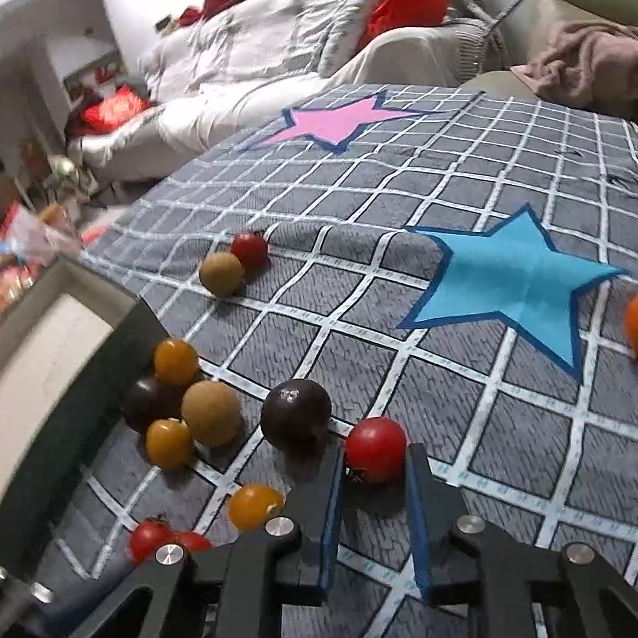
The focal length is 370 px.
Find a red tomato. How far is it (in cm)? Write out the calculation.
Location: (375, 447)
Opposite edges: (376, 417), (376, 483)
Size in the image = 483 - 417 = 66 px
Physical size ≈ 2.2 cm
Distance = focal length · physical size / size in the image = 370 · 2.2 / 66 = 12.3 cm
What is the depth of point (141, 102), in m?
1.614
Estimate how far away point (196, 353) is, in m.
0.163
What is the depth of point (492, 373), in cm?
14.5
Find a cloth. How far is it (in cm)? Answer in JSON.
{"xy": [558, 494], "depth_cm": 11.3}
